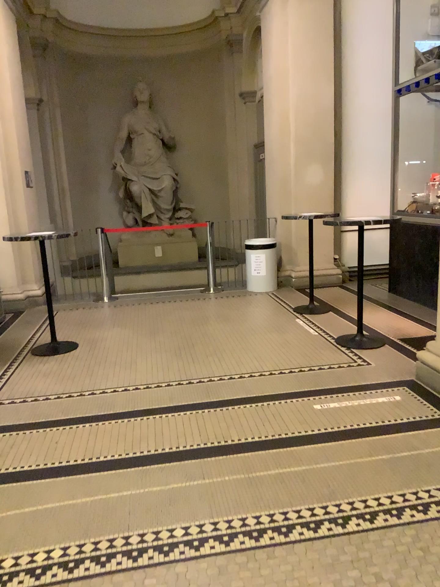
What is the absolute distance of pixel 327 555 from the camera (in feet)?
6.18

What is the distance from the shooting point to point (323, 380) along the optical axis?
3578 mm

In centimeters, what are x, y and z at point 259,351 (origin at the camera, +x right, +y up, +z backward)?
(35, -56, -429)

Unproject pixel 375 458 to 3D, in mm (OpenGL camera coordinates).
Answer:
(816, -892, -2531)

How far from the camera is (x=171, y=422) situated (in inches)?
120

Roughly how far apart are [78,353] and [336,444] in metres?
2.63

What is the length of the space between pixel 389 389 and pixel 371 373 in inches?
11.8

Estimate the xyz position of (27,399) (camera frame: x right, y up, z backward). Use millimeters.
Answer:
(-1374, -803, -3490)

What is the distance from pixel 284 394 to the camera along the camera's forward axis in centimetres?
338

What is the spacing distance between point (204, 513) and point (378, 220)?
117 inches

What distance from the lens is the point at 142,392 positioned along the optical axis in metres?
3.55

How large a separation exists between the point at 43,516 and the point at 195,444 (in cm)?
87

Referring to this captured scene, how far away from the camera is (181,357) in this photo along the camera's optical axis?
4207mm

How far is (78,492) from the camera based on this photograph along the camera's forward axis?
2367mm

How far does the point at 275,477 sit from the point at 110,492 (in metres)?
0.81

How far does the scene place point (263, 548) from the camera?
76.3 inches

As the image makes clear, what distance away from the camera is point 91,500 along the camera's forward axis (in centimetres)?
231
